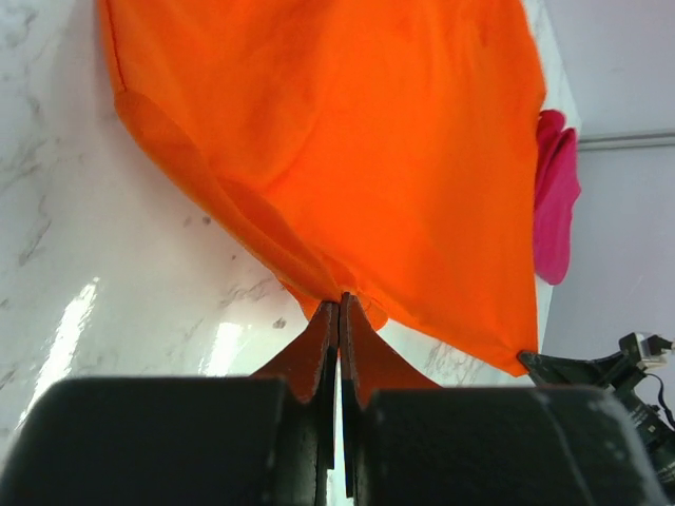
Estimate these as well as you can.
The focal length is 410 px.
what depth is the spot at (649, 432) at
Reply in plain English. Approximately 45.3cm.
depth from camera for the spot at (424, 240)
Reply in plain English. The camera is 38.4cm from the spot at (424, 240).
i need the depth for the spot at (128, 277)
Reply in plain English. The depth is 19.6cm.
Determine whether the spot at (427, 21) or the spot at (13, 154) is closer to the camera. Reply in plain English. The spot at (13, 154), it seems.
